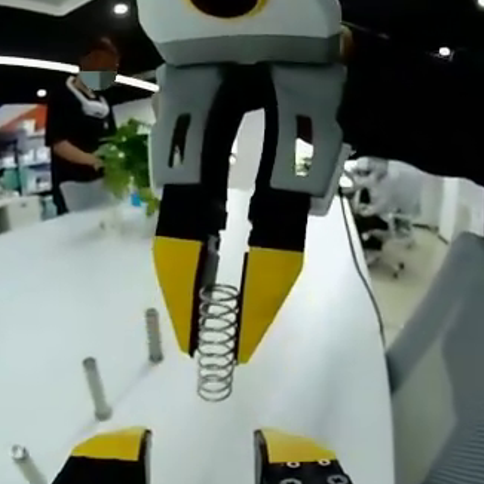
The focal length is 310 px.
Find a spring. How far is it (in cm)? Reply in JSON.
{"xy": [218, 324], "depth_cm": 12.6}
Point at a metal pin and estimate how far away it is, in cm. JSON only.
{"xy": [103, 411], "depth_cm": 23.7}
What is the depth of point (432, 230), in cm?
394.1
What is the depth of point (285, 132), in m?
0.111
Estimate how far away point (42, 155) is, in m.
3.611
